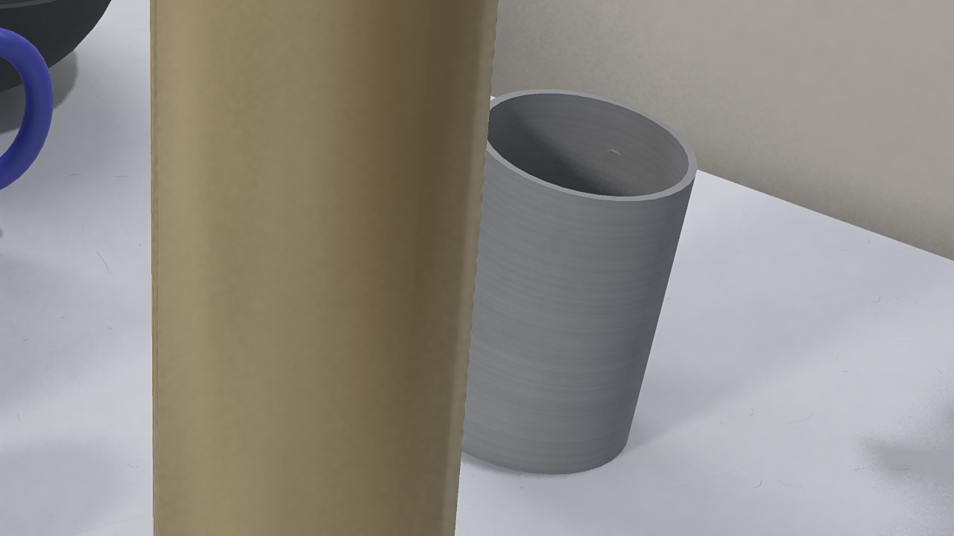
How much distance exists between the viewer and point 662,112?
1.60 metres

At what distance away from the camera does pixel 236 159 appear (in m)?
0.59

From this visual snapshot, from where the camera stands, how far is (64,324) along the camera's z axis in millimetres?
1135

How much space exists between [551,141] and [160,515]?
473 mm

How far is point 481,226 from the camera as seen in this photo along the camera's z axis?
108.1 centimetres

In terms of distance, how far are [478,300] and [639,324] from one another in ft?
0.18

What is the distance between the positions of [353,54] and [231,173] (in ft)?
0.13

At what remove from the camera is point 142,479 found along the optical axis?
1063 millimetres

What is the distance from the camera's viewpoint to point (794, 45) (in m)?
1.56

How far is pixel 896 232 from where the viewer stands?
1583 millimetres

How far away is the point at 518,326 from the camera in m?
1.08

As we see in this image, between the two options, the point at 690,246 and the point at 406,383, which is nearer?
the point at 406,383

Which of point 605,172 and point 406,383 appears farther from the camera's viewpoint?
point 605,172

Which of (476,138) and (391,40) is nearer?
(391,40)

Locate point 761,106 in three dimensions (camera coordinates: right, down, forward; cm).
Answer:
(13.8, -7.8, 158.2)

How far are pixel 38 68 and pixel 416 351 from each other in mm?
536

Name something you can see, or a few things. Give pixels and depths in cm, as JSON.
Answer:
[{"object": "mug", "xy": [569, 276], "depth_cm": 107.2}]

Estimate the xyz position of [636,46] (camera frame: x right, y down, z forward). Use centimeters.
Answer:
(7.8, -10.8, 159.4)
